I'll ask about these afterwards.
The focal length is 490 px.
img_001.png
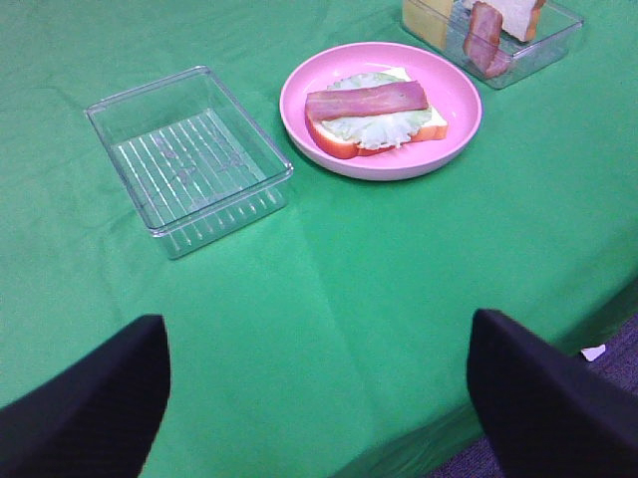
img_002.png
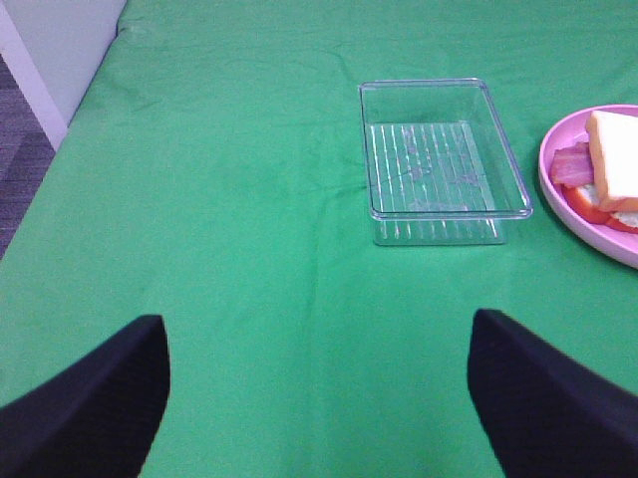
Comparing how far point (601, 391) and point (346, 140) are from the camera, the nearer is point (601, 391).
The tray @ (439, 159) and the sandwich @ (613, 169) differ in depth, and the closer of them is the sandwich.
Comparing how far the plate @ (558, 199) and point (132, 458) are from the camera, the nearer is point (132, 458).
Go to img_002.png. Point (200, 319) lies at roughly 40 centimeters from the camera.
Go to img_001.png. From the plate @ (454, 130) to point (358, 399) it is 30 centimeters.
